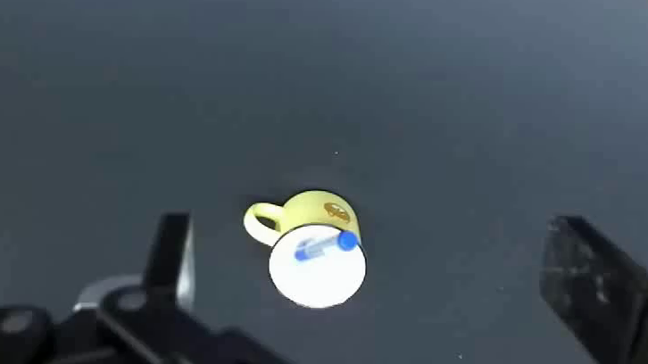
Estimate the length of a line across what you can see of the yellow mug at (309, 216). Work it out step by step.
Physical span: about 11.5 cm
Endpoints: (243, 221), (355, 214)
Apparent span = sqrt((355 - 243)^2 + (221 - 214)^2) = 112 px
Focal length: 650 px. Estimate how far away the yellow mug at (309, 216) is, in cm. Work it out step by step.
Distance from the camera = focal length * physical span / apparent span = 650 * 11.5 / 112 = 66.7 cm
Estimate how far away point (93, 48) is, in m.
0.652
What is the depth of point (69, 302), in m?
0.784
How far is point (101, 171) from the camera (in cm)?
70.9
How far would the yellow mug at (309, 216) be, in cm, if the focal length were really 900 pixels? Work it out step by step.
Distance from the camera = focal length * physical span / apparent span = 900 * 11.5 / 112 = 92.4 cm
